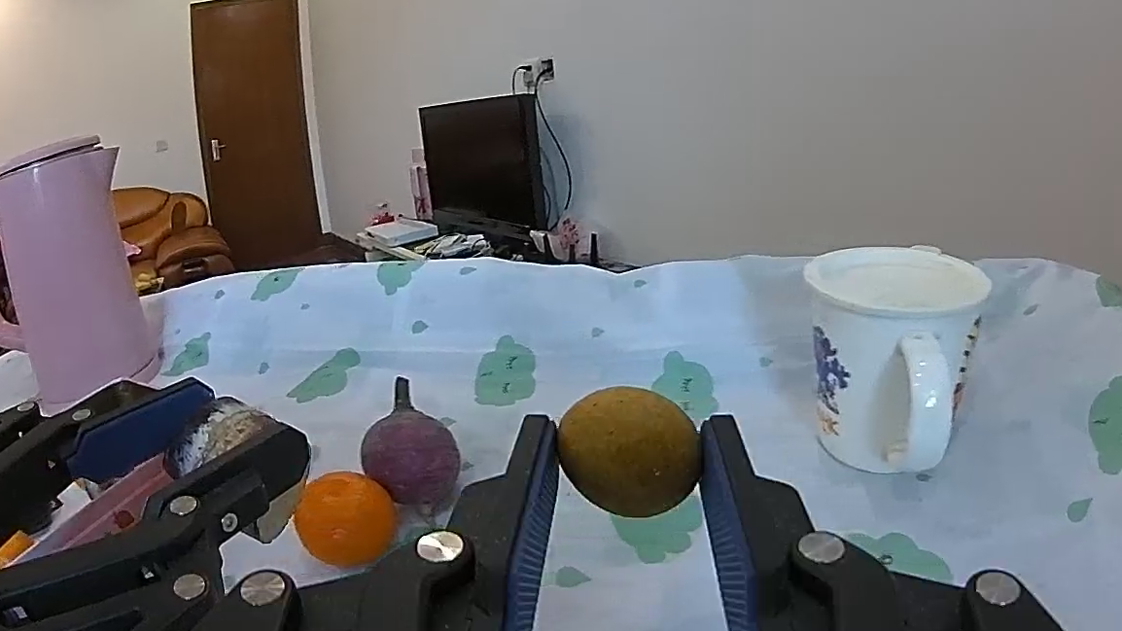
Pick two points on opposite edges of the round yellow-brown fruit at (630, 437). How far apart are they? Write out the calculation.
Physical size ≈ 2.6 cm
Edge pixels: (630, 386), (630, 517)
Apparent size = 517 − 386 = 131 px
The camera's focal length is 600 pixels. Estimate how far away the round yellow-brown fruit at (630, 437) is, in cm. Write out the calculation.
Depth = focal length × physical size / apparent size = 600 × 2.6 / 131 = 11.9 cm
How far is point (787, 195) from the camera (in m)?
1.355
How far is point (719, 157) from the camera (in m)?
1.465
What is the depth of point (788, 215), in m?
1.361
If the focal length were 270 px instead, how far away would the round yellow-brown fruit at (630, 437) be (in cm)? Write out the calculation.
Depth = focal length × physical size / apparent size = 270 × 2.6 / 131 = 5.4 cm
